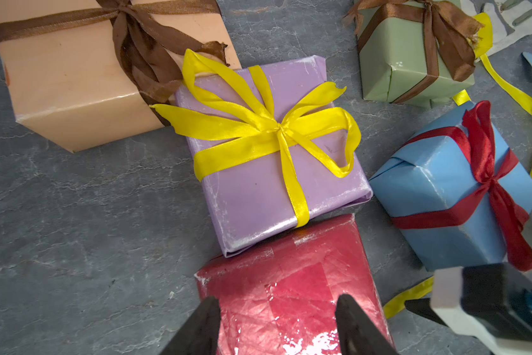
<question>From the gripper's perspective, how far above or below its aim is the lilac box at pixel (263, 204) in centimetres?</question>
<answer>up: 0.4 cm</answer>
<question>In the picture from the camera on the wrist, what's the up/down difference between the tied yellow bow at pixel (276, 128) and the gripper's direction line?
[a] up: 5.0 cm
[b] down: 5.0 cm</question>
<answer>a</answer>
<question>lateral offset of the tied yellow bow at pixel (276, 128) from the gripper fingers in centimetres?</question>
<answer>right: 0.2 cm</answer>
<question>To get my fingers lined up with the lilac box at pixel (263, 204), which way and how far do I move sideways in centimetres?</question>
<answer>left: 0.7 cm</answer>
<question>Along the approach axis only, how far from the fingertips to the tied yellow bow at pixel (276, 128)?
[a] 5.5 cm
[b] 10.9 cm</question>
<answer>b</answer>
